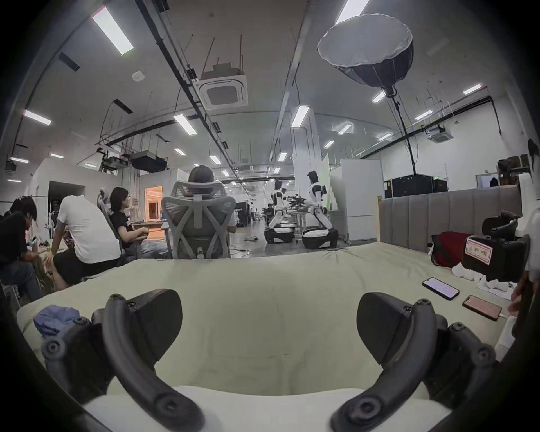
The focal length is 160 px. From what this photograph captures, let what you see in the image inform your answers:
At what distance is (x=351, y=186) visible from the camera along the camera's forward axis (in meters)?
2.950

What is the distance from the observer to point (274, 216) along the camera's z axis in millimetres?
3902

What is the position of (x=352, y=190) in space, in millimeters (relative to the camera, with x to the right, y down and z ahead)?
(1658, -519, 2951)

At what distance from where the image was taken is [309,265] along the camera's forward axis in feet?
2.718

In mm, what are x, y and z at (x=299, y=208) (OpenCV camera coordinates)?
(706, -194, 3887)

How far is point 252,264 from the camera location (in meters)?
0.923

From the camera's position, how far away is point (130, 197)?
5.012 metres

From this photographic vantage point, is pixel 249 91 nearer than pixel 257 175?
Yes

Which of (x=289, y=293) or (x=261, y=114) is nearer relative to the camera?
(x=289, y=293)

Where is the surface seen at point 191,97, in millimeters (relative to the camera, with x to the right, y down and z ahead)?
(-1828, -2765, 2739)

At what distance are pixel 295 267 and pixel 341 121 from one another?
759.3 cm

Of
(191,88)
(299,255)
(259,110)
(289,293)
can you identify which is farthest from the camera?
(259,110)

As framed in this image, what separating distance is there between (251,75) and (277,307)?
207.84 inches

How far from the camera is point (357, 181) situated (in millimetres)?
2928

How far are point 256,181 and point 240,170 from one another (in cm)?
110.2

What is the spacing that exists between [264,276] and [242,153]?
7.997 m

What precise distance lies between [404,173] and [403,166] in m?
0.317

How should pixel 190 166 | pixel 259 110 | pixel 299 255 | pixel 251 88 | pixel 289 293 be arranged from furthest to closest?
1. pixel 190 166
2. pixel 259 110
3. pixel 251 88
4. pixel 299 255
5. pixel 289 293

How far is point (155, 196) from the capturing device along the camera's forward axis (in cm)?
577.0

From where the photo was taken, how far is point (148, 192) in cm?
567.2

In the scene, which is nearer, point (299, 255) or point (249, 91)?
point (299, 255)

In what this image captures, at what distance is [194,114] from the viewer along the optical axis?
3.917 m

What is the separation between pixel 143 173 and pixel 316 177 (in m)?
7.347
